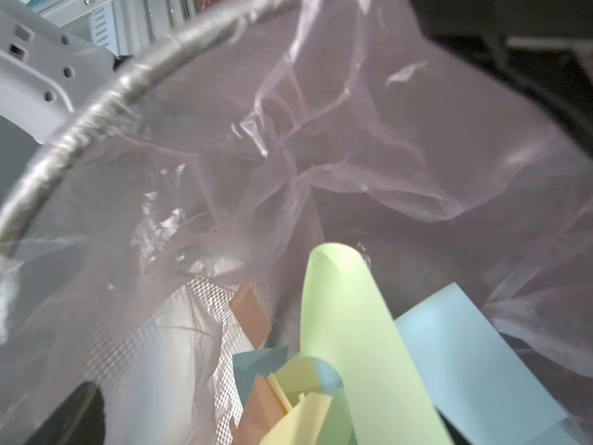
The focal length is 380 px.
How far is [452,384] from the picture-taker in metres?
0.213

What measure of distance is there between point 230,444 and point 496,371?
136 mm

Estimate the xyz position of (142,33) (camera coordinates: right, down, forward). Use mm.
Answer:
(-195, -222, 441)

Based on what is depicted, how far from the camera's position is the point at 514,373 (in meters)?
0.209

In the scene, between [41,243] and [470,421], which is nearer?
[41,243]

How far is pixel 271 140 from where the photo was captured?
0.127 metres

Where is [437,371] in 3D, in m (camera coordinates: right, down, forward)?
(0.071, 0.071, 0.221)

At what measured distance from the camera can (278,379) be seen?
219mm

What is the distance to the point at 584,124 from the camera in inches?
4.04

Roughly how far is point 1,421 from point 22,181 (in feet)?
0.218

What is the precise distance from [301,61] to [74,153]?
67 mm

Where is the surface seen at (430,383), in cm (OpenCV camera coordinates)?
(6.7, 7.7, 22.0)

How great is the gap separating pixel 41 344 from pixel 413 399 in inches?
4.18

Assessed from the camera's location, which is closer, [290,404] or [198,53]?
[198,53]

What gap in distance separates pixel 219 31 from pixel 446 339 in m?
0.196

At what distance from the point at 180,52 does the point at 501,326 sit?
203 millimetres

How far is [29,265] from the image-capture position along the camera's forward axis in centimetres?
10.2

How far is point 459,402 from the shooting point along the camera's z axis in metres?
0.209

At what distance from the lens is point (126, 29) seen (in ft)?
1.468

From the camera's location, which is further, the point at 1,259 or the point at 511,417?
the point at 511,417

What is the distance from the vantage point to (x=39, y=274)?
0.105m
